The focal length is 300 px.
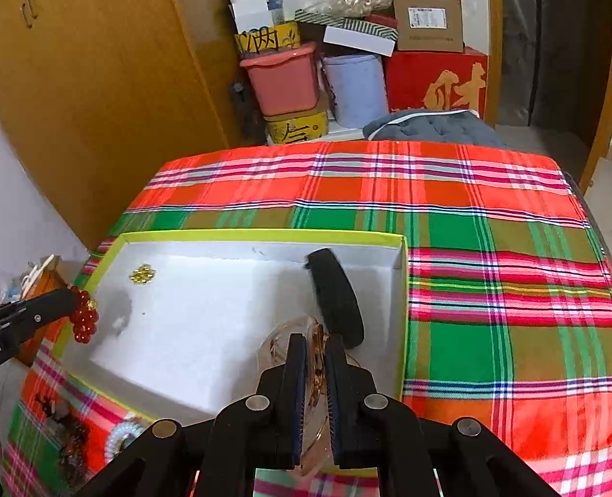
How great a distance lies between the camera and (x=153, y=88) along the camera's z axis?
592 mm

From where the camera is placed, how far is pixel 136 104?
2.032 ft

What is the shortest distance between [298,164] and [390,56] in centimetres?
69.6

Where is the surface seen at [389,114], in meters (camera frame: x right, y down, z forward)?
(0.259, -0.426, 0.862)

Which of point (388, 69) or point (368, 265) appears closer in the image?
point (368, 265)

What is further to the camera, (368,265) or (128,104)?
(128,104)

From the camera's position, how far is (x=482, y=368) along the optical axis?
0.154 metres

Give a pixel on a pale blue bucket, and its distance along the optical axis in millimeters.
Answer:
[356,85], 847 millimeters

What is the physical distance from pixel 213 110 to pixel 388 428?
2.457 feet

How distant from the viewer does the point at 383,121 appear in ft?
2.798

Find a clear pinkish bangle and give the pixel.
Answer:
(309,380)

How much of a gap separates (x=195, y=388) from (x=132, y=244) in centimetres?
18.0

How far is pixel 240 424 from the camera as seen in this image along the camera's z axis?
0.207 feet

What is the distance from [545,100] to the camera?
3.742 ft

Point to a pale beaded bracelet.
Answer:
[121,436]

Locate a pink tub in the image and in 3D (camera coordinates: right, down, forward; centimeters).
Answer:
(283, 80), at (-7.1, -50.6, 80.2)

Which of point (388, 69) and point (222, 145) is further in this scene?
point (388, 69)

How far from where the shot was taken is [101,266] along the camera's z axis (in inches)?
9.95

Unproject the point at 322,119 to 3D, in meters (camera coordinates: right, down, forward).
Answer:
(0.052, -0.422, 0.918)

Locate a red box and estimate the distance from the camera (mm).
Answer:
(441, 80), 865 mm

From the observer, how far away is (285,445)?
0.198 feet

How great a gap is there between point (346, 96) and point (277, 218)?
0.775 metres
